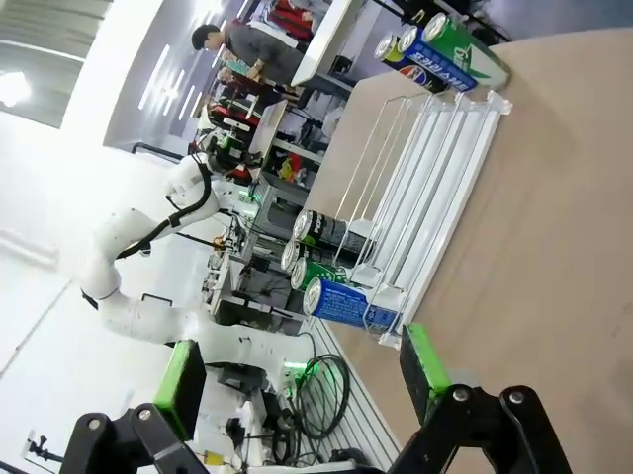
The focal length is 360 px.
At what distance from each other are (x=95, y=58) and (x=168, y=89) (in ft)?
4.546

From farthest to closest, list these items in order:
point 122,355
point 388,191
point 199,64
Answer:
point 199,64 > point 122,355 > point 388,191

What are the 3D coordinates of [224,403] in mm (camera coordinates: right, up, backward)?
(-943, -1609, -3341)

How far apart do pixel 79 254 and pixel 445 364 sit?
3.920 metres

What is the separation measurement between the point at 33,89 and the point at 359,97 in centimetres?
398.3

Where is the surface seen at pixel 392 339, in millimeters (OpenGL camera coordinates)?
(105, -131, -483)

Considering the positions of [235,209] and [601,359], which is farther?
[235,209]

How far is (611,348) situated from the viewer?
21.9cm

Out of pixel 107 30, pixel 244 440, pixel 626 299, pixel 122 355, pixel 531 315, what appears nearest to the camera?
pixel 626 299

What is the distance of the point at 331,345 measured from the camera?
0.986 metres

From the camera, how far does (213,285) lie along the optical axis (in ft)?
9.155

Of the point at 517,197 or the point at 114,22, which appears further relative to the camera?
the point at 114,22

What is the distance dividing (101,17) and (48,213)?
2.252 meters

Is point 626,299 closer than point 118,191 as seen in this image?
Yes

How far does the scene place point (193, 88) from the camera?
5138 mm

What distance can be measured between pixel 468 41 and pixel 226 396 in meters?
3.749

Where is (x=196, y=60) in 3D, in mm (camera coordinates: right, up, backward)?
(-1819, 2792, -4738)

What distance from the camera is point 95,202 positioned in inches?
127.07

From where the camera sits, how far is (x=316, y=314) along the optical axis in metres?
0.457

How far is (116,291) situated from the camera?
0.863 m

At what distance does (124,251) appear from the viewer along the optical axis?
35.69 inches

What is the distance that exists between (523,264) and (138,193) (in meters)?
3.709

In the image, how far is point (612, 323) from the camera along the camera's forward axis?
0.225 meters
